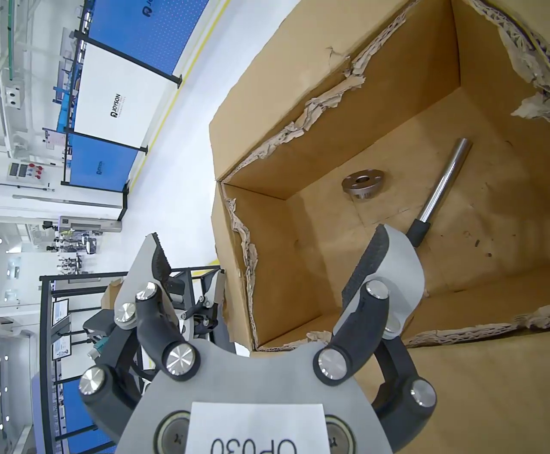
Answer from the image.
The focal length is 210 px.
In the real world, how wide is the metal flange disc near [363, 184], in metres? 0.058 m
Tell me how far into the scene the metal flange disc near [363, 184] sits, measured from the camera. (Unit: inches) 11.4 in
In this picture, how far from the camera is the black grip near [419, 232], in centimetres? 24.4 cm
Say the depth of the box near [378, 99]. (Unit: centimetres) 22.8 cm
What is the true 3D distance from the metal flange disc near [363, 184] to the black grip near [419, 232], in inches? 3.8 in
